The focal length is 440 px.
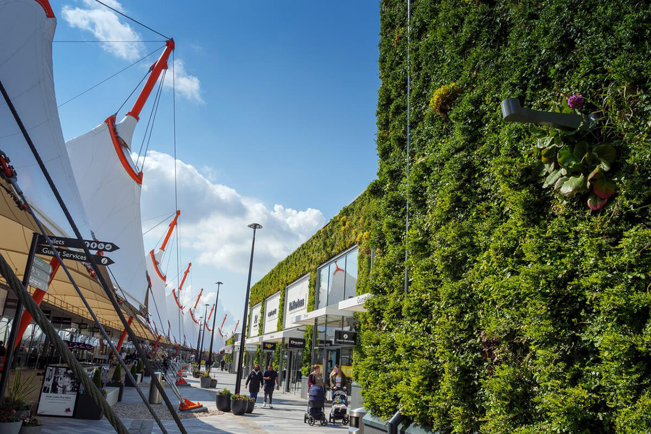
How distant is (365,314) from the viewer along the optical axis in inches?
335

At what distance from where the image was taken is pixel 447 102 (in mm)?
7137

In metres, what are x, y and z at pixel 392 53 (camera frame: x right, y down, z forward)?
(1.46, -3.55, 9.63)

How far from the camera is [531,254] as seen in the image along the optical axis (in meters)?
4.77

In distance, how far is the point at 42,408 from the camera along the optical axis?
10.7 meters

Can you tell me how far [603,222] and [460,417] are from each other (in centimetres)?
283

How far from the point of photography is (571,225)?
178 inches

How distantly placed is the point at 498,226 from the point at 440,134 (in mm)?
2348

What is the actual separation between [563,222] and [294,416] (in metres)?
14.1

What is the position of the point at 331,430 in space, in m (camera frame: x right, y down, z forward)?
(0.18, 6.29, 13.07)

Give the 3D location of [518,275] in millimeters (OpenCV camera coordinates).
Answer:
(2129, 650, 4895)

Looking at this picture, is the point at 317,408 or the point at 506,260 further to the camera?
the point at 317,408

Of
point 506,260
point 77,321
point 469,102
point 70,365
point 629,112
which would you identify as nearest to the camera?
point 70,365

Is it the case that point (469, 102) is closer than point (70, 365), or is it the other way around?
point (70, 365)

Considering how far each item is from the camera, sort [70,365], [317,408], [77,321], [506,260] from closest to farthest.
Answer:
[70,365], [506,260], [317,408], [77,321]

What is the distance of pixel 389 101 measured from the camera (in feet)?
31.0

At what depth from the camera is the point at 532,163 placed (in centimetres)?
509

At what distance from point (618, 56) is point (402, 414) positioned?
528 centimetres

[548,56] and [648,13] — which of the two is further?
[548,56]

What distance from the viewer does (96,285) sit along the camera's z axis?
16.9 meters

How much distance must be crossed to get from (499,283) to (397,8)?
7.15 m

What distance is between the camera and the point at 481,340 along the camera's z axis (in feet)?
17.8

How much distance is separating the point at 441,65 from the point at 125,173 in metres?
19.7
